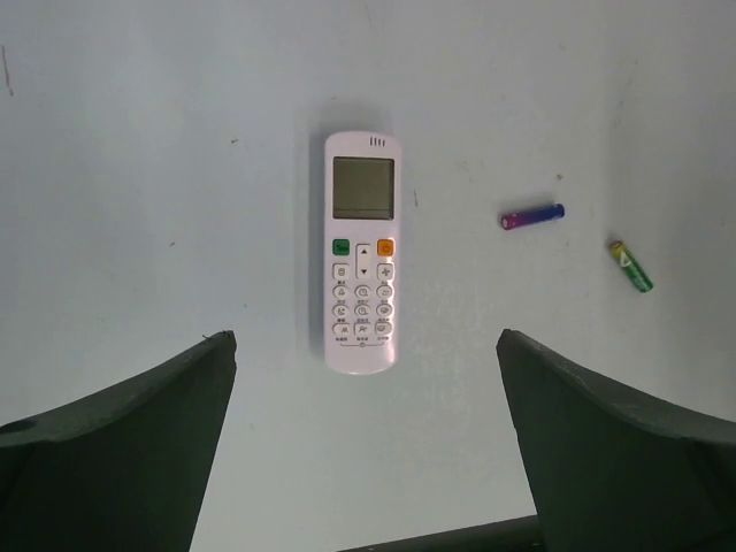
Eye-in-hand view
Estimate the real-world distance between the pale table located at (139, 173) and the remote control located at (362, 254). I need it in centimetres.
Answer: 13.6 cm
depth of the purple-blue battery located at (531, 217)
I need it in centimetres.
Answer: 29.9 cm
The green battery located at (631, 265) closer than 70 cm to the lens? Write 1 for yes and 0 for no.
Answer: 1
distance from camera to point (488, 125)? I need it in centimetres.
Answer: 29.4 cm
distance from camera to the remote control located at (362, 254)? I need it in centimetres.
Answer: 26.4 cm
Depth reading at the pale table located at (139, 173)? I need it in centimetres.
Answer: 25.5 cm
